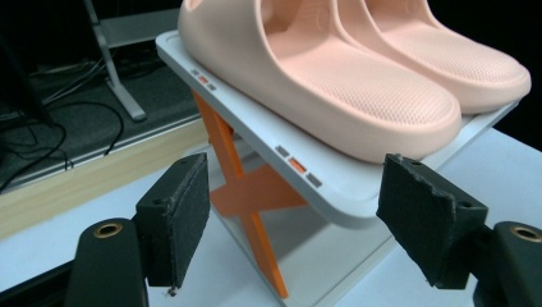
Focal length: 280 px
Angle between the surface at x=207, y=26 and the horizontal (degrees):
65°
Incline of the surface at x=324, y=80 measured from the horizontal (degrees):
6°
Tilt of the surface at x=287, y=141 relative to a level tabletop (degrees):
6°
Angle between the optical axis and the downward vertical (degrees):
46°
